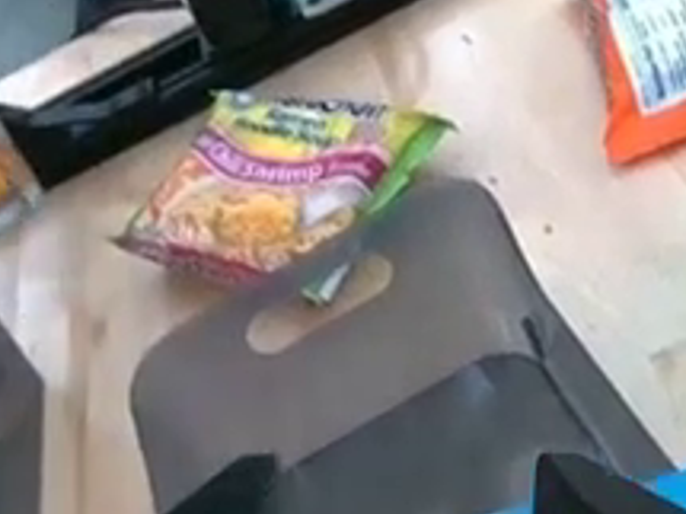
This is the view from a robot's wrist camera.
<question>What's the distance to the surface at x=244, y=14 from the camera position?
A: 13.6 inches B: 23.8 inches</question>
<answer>B</answer>
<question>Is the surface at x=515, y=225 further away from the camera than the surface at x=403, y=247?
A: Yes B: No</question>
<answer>A</answer>
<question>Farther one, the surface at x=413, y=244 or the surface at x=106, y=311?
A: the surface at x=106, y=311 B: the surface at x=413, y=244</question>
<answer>A</answer>
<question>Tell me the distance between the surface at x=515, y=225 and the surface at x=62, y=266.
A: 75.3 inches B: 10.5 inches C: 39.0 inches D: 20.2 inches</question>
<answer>B</answer>
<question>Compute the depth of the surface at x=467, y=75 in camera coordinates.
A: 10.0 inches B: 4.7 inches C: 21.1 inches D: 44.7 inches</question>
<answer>C</answer>
